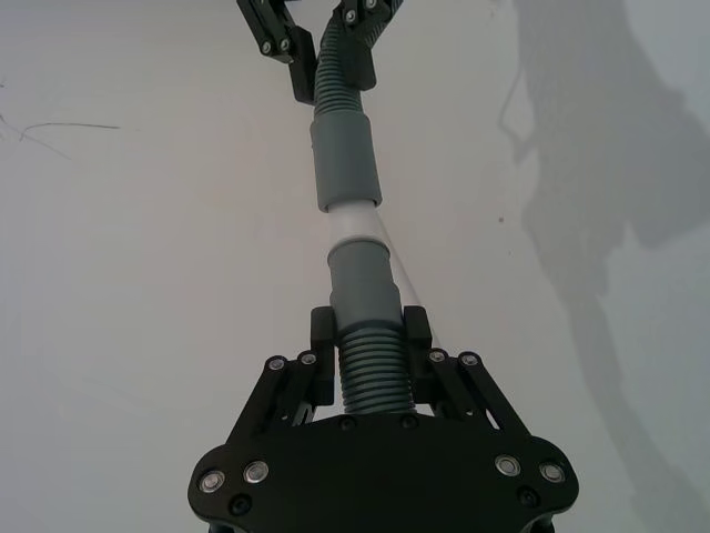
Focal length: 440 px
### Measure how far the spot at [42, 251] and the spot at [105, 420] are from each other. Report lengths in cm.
17.6 cm

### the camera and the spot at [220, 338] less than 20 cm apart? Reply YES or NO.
NO

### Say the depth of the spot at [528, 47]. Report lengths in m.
0.305 m

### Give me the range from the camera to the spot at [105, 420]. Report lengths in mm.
400 mm

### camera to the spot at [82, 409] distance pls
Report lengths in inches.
15.9 in

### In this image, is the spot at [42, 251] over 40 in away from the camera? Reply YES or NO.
NO

